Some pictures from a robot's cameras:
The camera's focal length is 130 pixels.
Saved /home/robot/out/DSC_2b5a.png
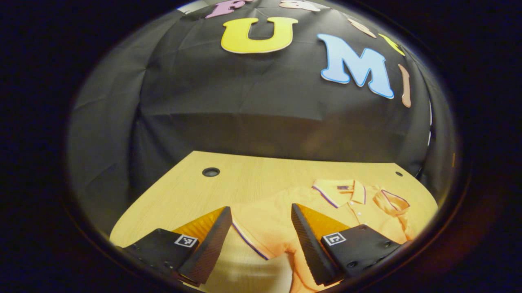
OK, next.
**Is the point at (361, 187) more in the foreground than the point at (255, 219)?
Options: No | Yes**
No

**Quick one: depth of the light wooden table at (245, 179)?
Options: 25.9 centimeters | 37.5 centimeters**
37.5 centimeters

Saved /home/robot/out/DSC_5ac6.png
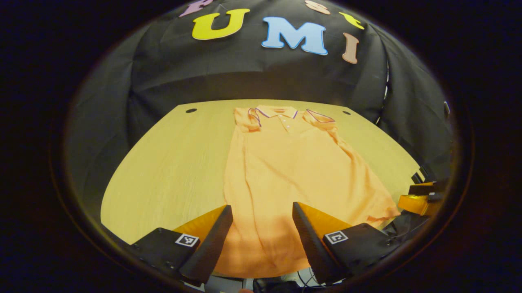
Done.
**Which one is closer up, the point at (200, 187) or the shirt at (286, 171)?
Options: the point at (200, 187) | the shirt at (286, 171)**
the point at (200, 187)

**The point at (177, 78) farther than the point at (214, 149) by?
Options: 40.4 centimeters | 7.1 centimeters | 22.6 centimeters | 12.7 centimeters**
22.6 centimeters

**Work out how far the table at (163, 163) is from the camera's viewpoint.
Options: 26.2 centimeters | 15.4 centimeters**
26.2 centimeters

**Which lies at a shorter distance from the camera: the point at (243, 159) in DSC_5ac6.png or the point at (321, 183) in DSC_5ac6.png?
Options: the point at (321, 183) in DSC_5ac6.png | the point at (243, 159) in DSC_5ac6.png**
the point at (321, 183) in DSC_5ac6.png

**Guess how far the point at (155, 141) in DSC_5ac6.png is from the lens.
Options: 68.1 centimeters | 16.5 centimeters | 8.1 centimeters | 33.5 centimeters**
33.5 centimeters

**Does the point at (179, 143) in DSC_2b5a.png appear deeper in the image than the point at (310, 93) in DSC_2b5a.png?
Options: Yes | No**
Yes

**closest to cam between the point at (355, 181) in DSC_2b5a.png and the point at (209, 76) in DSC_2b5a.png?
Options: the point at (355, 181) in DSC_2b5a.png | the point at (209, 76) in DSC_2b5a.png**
the point at (355, 181) in DSC_2b5a.png

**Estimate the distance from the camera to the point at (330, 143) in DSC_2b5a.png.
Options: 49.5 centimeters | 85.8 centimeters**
49.5 centimeters

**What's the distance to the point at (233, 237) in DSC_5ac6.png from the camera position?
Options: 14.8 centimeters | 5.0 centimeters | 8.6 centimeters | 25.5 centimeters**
14.8 centimeters

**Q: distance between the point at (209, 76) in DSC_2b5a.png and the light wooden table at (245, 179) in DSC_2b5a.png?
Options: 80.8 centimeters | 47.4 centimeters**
47.4 centimeters

